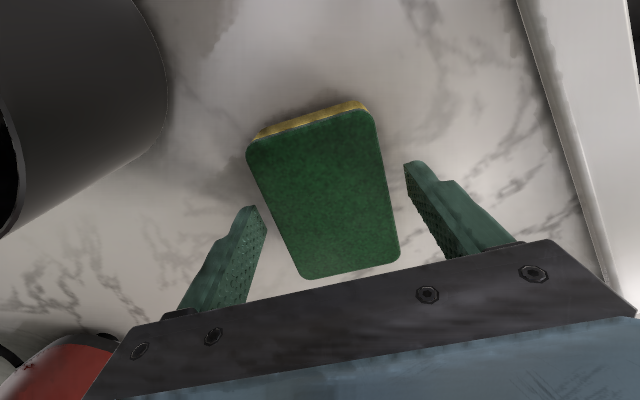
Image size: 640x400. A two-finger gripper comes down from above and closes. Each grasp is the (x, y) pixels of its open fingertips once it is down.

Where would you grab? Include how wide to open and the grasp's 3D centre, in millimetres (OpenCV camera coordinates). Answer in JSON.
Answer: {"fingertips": [[264, 207], [399, 171]], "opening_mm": 88, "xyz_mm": [6, -6, 164]}

